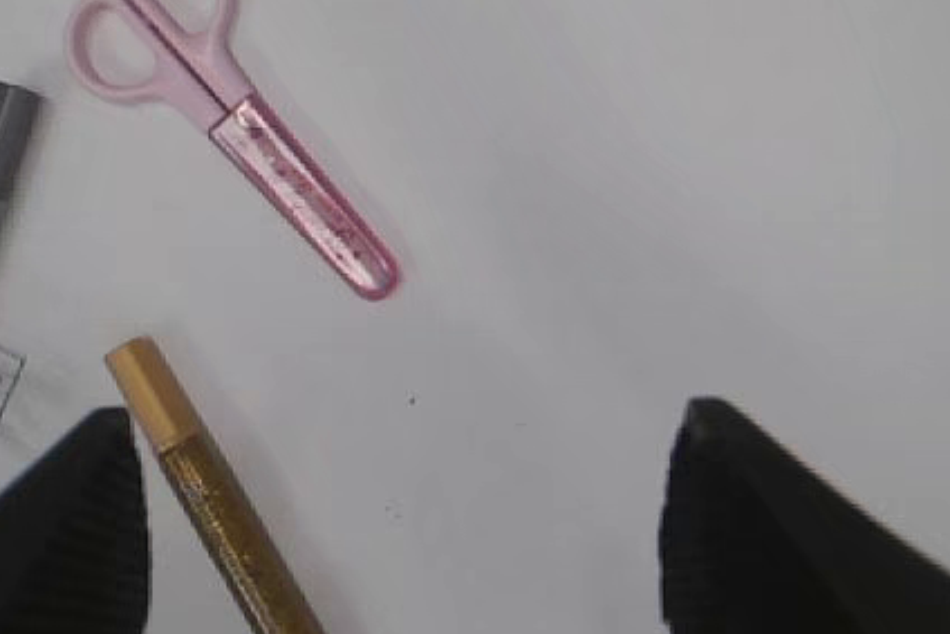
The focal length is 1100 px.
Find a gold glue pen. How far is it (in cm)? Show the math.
Pixel: (252, 565)
Endpoints: (216, 562), (267, 533)
Span in the image = √((267 - 216)² + (562 - 533)²) = 59 px
Physical span ≈ 1.6 cm
Distance = focal length · physical span / span in the image = 1100 · 1.6 / 59 = 29.8 cm
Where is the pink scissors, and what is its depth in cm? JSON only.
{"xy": [196, 77], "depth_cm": 31.9}
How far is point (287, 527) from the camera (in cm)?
31.5
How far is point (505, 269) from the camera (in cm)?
31.2
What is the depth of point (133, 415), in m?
0.317
